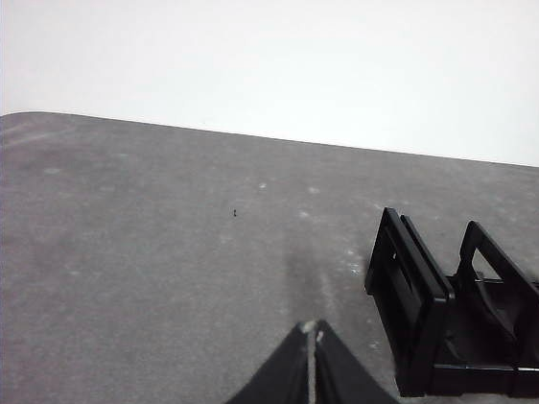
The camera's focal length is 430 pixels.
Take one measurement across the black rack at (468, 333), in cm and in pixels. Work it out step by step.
Physical span ~ 10.9 cm
Opposite edges: (488, 235), (488, 392)
Apparent span = 392 - 235 = 157 px
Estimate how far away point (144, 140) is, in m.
0.62
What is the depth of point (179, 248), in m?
0.39
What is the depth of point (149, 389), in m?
0.26
